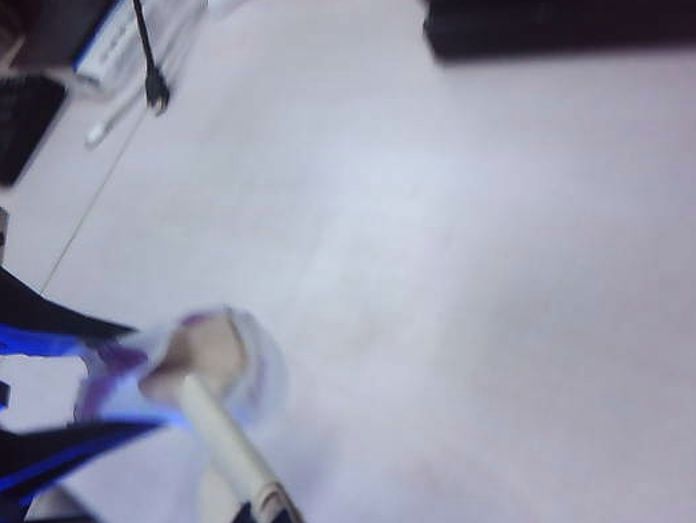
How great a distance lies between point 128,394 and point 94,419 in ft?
0.057

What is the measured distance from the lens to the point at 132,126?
0.584 metres

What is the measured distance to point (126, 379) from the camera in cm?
22.8

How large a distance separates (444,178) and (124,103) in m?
0.417

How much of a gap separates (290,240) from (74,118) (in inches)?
17.07

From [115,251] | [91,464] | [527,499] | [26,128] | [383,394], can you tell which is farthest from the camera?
[26,128]

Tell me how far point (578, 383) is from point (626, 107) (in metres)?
0.133

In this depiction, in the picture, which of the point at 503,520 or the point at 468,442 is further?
the point at 468,442

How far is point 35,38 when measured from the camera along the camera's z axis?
854 millimetres

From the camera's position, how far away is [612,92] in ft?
0.970

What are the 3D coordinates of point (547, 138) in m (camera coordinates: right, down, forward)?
(0.098, -0.060, 0.305)

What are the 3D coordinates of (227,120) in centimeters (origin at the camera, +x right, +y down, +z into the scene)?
(-9.7, -11.3, 48.7)

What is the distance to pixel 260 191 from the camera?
41.8 cm

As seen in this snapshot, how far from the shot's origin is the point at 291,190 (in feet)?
1.310

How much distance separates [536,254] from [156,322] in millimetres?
261

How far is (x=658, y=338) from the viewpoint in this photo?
234mm

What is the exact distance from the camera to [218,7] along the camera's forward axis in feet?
1.864

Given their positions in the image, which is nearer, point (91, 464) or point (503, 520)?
point (503, 520)

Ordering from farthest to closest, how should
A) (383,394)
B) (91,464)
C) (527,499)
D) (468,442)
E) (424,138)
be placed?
(91,464)
(424,138)
(383,394)
(468,442)
(527,499)

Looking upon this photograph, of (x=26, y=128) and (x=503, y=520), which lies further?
(x=26, y=128)

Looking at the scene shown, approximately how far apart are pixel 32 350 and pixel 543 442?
0.679 feet

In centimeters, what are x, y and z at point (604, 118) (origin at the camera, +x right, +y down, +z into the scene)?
(12.0, -6.7, 29.2)

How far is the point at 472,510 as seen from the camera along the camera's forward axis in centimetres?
24.1
